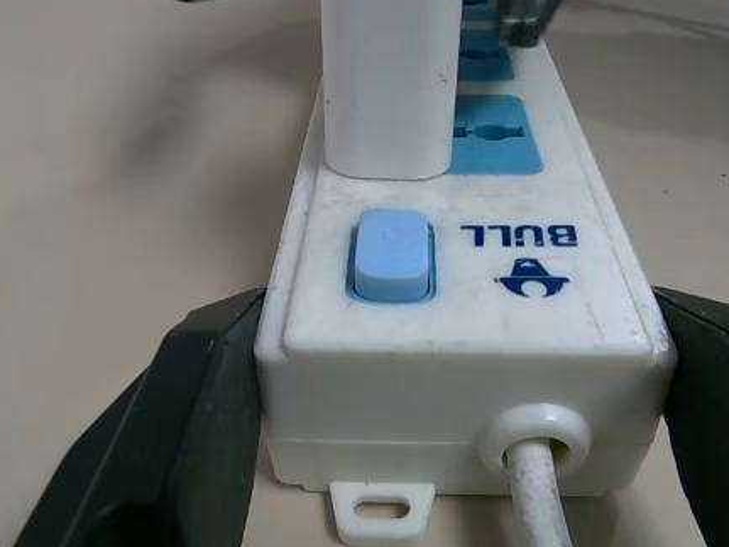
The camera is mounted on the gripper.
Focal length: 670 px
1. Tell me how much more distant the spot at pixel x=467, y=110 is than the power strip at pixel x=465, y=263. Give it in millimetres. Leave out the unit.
36
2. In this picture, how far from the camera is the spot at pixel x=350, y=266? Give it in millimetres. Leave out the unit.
100
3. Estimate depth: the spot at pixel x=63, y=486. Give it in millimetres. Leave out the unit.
65
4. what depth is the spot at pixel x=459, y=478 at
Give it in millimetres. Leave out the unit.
104
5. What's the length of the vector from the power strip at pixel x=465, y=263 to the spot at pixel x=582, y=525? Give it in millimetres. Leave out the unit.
47
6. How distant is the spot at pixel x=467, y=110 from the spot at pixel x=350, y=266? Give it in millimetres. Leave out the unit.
54
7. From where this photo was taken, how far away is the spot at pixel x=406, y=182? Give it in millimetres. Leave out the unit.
117
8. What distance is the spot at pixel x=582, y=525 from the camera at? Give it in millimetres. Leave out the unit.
106
